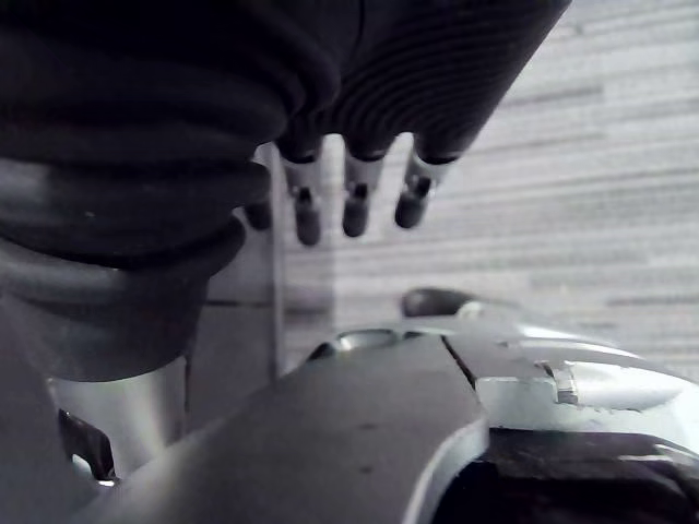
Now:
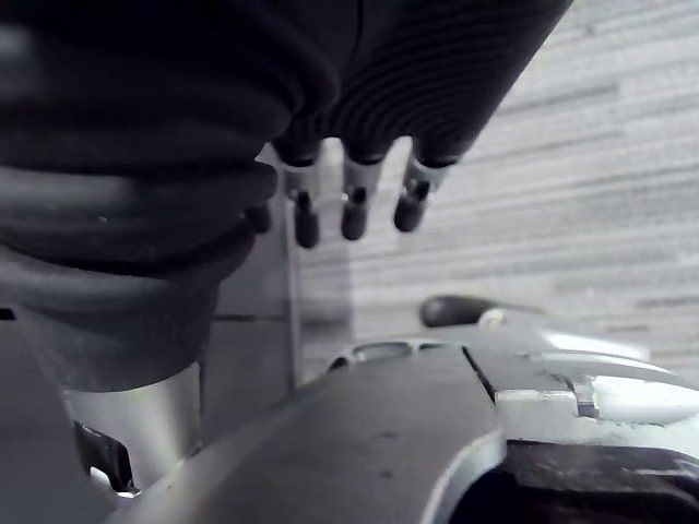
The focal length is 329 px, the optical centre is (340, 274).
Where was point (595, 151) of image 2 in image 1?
[577, 152]
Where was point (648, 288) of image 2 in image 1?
[618, 287]
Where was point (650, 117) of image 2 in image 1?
[631, 121]
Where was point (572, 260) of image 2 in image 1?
[549, 257]
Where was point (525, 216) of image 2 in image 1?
[507, 213]
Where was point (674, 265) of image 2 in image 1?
[643, 266]
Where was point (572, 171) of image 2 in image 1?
[554, 171]
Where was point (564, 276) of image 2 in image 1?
[540, 273]
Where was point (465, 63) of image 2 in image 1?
on the gripper
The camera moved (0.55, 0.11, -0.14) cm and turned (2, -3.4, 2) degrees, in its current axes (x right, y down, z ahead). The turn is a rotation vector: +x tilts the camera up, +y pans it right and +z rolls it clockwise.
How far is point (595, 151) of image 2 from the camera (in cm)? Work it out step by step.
Same point in image 1: (577, 152)
Lens distortion: small
Corrected for the turn = (577, 152) rotated by (-2, 3.4, -2) degrees = (600, 151)
Shift in x = 600 - 595 = 5 px, too small to triangulate
Depth ≈ 49.2 cm
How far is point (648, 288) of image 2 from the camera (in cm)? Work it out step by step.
Same point in image 1: (618, 287)
Lens distortion: small
Corrected for the turn = (618, 287) rotated by (-2, 3.4, -2) degrees = (654, 289)
Shift in x = 654 - 648 = 6 px, too small to triangulate
Depth ≈ 46.0 cm
